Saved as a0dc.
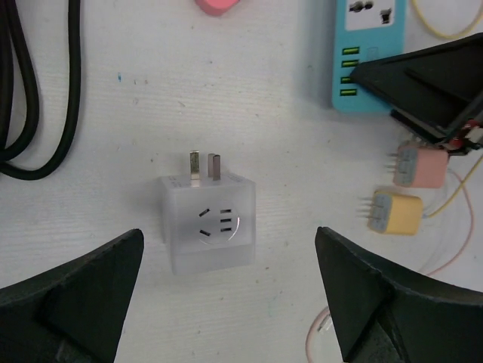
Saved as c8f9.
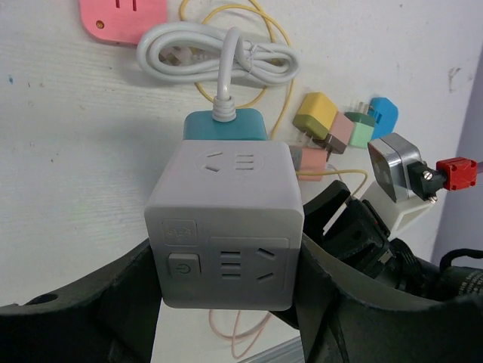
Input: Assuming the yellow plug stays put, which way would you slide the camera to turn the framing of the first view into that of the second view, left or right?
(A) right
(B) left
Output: A
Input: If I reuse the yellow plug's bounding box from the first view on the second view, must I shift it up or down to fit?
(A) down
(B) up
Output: B
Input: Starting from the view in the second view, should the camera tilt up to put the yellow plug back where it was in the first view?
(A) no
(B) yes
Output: B
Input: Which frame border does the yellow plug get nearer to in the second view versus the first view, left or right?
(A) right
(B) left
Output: B
